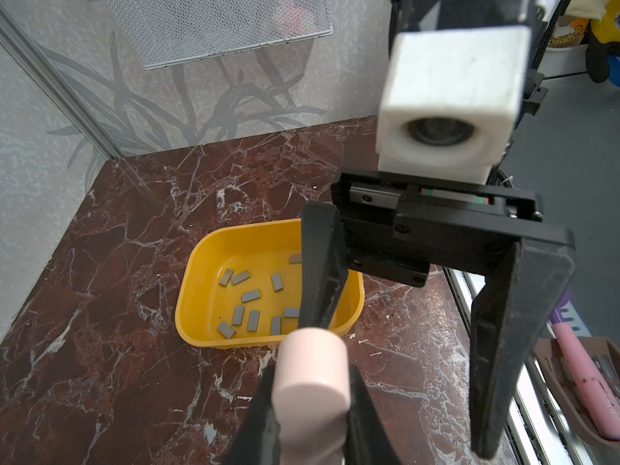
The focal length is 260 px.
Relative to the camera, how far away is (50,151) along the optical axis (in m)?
0.57

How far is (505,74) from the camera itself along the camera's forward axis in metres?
0.06

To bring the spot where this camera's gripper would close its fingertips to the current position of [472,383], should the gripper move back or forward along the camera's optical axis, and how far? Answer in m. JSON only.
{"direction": "forward", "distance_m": 0.025}

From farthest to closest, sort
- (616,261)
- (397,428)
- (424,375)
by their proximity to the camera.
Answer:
1. (616,261)
2. (424,375)
3. (397,428)

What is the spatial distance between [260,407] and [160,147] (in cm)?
80.5

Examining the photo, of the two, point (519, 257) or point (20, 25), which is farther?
point (20, 25)

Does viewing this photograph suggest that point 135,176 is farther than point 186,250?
Yes

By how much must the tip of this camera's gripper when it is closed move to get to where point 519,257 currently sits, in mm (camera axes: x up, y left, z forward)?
(41, -83, 8)

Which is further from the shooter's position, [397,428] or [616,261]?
[616,261]

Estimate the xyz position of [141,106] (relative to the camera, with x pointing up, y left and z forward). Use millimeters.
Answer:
(285, 406, 636)

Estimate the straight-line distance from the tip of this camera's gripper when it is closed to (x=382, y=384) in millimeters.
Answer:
272

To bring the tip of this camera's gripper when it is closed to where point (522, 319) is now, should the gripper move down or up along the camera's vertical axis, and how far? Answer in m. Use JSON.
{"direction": "up", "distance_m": 0.020}

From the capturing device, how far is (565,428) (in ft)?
0.89

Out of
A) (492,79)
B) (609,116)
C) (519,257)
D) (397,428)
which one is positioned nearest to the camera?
(492,79)

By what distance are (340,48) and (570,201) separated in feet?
1.66

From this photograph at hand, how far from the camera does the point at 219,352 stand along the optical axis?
0.37m

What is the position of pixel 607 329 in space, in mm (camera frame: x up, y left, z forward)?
(-112, -367, 314)

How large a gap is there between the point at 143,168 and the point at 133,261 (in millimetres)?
259

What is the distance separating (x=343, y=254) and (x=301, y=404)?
0.329 feet

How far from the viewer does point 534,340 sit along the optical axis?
95 millimetres

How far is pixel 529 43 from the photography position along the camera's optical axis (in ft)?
0.19

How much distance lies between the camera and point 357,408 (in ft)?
0.23

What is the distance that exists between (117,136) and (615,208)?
1.04 metres

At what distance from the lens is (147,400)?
350mm

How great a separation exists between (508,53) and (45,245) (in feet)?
2.44

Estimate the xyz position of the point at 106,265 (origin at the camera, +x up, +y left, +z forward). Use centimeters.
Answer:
(-5.7, 37.5, 48.9)

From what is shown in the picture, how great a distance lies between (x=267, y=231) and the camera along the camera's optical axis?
40.7 cm
